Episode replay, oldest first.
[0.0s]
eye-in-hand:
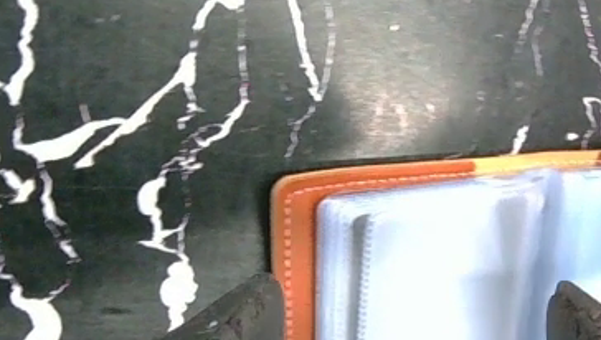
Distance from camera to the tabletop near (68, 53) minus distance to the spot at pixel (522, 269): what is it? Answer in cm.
-3.6 cm
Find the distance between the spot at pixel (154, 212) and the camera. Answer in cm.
18.3 cm
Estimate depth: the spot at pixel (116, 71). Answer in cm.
17.0 cm
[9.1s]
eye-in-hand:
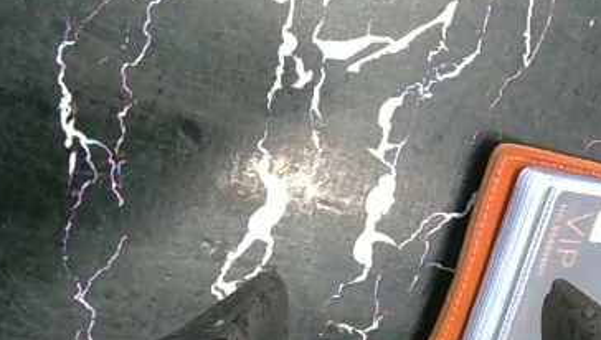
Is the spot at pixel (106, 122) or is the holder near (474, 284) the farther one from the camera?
The holder near (474, 284)
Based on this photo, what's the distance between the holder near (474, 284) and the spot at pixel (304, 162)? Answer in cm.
7.0 cm
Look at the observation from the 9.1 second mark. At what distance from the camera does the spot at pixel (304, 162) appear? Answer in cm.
20.2 cm
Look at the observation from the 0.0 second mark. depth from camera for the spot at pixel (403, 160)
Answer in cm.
19.5 cm
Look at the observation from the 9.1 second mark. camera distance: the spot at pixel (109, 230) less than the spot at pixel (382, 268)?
Yes
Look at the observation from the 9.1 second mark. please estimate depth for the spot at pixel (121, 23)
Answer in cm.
17.7 cm
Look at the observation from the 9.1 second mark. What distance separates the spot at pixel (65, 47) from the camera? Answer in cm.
17.5 cm
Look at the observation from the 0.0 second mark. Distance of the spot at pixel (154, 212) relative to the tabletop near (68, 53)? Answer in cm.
4.2 cm
